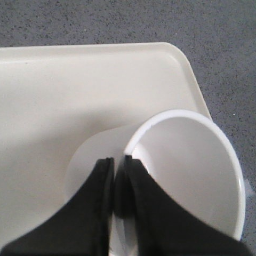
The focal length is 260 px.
the mug at [187, 165]/the plate at [28, 106] closer to camera: mug
distance the mug at [187, 165] to the plate at [28, 106] (inches): 5.7
the spot at pixel [5, 78] range from camera (inches): 8.9
nearer the camera, the spot at pixel [229, 96] or the spot at pixel [59, 128]: spot at pixel [59, 128]
depth order the spot at pixel [129, 187] vs the spot at pixel [155, 225] - farther: spot at pixel [129, 187]
